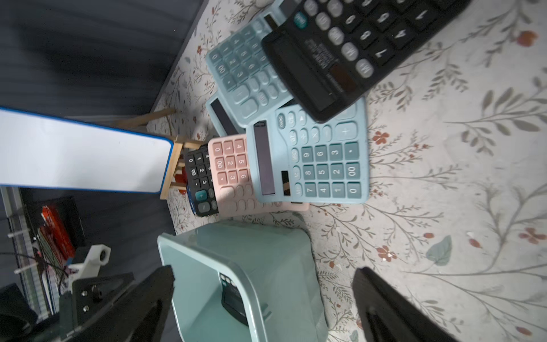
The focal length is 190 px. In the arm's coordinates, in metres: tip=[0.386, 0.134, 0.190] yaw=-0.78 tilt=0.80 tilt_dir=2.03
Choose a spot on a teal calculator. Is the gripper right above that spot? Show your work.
Teal calculator: pixel (308, 158)
Going straight down, the gripper lands at: (376, 187)
Gap right in the picture ≈ -0.073 m
Gap up in the picture ≈ 0.027 m
Picture right, in the arm's axes = (cos(yaw), sin(yaw)) = (cos(-0.78), sin(-0.78)) = (0.711, -0.703)
Picture up, in the arm's axes = (-sin(yaw), cos(yaw)) = (0.703, 0.711)
Move = gap right × picture right + gap up × picture up = -0.073 × (0.711, -0.703) + 0.027 × (0.703, 0.711) = (-0.033, 0.071) m
Goal = tip + move = (0.386, 0.134) + (-0.033, 0.071) = (0.353, 0.205) m
Distance to move = √((-0.033)² + 0.071²) = 0.078 m
Lined up (within 0.02 m)? 0.078 ≥ 0.02, so no
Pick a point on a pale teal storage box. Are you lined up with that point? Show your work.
Pale teal storage box: pixel (263, 255)
Going straight down, the gripper lands at: (376, 187)
Gap right in the picture ≈ -0.089 m
Gap up in the picture ≈ -0.079 m
Picture right, in the arm's axes = (cos(yaw), sin(yaw)) = (cos(-0.78), sin(-0.78)) = (0.711, -0.703)
Picture up, in the arm's axes = (-sin(yaw), cos(yaw)) = (0.703, 0.711)
Move = gap right × picture right + gap up × picture up = -0.089 × (0.711, -0.703) + (-0.079) × (0.703, 0.711) = (-0.119, 0.006) m
Goal = tip + move = (0.386, 0.134) + (-0.119, 0.006) = (0.267, 0.140) m
Distance to move = √((-0.119)² + 0.006²) = 0.119 m
Lined up (within 0.02 m)? 0.119 ≥ 0.02, so no
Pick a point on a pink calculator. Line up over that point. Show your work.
Pink calculator: pixel (230, 173)
Going straight down, the gripper lands at: (376, 187)
Gap right in the picture ≈ -0.182 m
Gap up in the picture ≈ -0.005 m, ignoring height (the point only appears above the landing spot because of the viewpoint)
Picture right, in the arm's axes = (cos(yaw), sin(yaw)) = (cos(-0.78), sin(-0.78)) = (0.711, -0.703)
Picture up, in the arm's axes = (-sin(yaw), cos(yaw)) = (0.703, 0.711)
Move = gap right × picture right + gap up × picture up = -0.182 × (0.711, -0.703) + (-0.005) × (0.703, 0.711) = (-0.133, 0.124) m
Goal = tip + move = (0.386, 0.134) + (-0.133, 0.124) = (0.253, 0.258) m
Distance to move = √((-0.133)² + 0.124²) = 0.182 m
Already lined up (within 0.02 m)? 0.182 ≥ 0.02, so no
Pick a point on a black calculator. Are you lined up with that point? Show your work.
Black calculator: pixel (200, 189)
Going straight down, the gripper lands at: (376, 187)
Gap right in the picture ≈ -0.274 m
Gap up in the picture ≈ -0.050 m
Picture right, in the arm's axes = (cos(yaw), sin(yaw)) = (cos(-0.78), sin(-0.78)) = (0.711, -0.703)
Picture up, in the arm's axes = (-sin(yaw), cos(yaw)) = (0.703, 0.711)
Move = gap right × picture right + gap up × picture up = -0.274 × (0.711, -0.703) + (-0.050) × (0.703, 0.711) = (-0.230, 0.157) m
Goal = tip + move = (0.386, 0.134) + (-0.230, 0.157) = (0.156, 0.291) m
Distance to move = √((-0.230)² + 0.157²) = 0.278 m
Lined up (within 0.02 m)? 0.278 ≥ 0.02, so no
